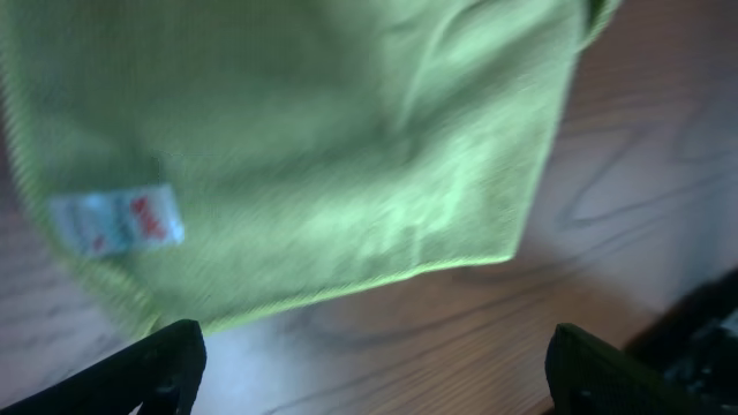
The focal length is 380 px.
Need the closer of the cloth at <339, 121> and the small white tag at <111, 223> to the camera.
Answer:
The small white tag
